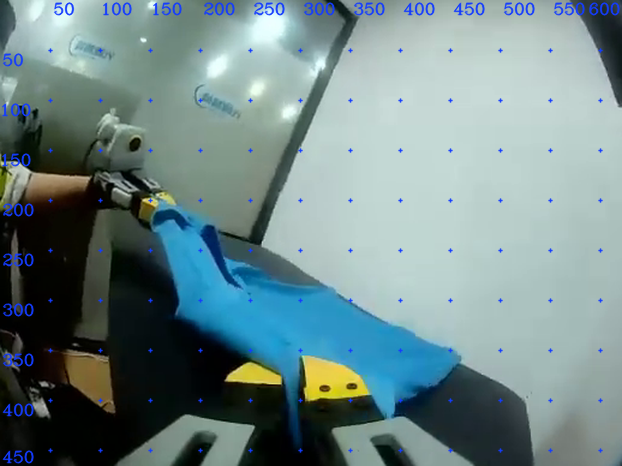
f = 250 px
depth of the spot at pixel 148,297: 0.296 m
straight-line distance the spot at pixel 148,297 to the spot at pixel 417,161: 0.828 m
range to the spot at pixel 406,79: 0.863 m
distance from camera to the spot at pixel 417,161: 0.777 m
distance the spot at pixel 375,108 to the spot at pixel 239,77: 0.617 m
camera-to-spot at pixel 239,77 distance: 0.962 m
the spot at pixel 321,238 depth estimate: 0.994 m
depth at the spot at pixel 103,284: 0.862 m
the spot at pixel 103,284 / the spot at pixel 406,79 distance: 1.608 m
